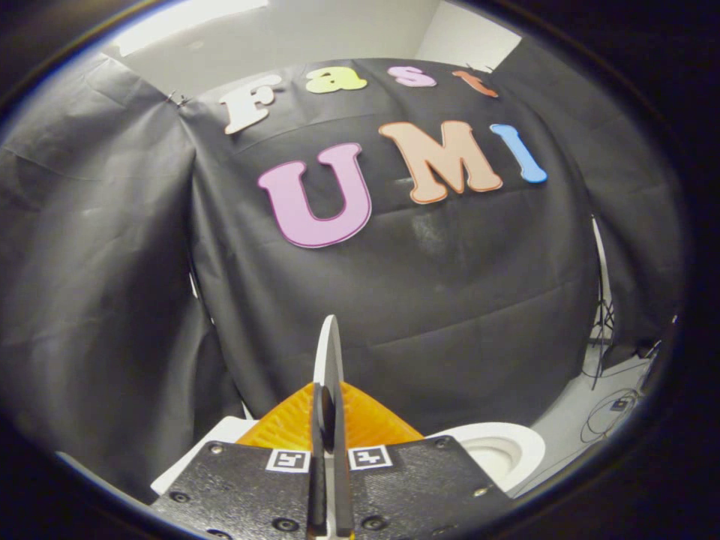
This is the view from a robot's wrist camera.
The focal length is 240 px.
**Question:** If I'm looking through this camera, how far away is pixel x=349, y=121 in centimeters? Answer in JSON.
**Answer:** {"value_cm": 66.0}

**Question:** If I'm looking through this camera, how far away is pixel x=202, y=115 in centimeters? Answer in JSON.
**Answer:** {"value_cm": 69.2}

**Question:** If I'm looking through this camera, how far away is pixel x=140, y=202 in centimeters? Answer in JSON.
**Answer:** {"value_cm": 39.0}

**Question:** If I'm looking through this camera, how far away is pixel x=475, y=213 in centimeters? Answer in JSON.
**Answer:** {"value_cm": 61.3}

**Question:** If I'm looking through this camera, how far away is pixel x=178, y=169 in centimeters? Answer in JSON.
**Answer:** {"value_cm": 54.6}

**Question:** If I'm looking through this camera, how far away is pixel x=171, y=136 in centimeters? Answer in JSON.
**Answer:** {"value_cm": 56.7}

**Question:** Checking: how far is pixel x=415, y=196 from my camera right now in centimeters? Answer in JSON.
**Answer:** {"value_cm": 61.9}

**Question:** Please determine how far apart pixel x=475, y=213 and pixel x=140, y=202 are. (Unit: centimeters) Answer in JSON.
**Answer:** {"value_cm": 89.7}

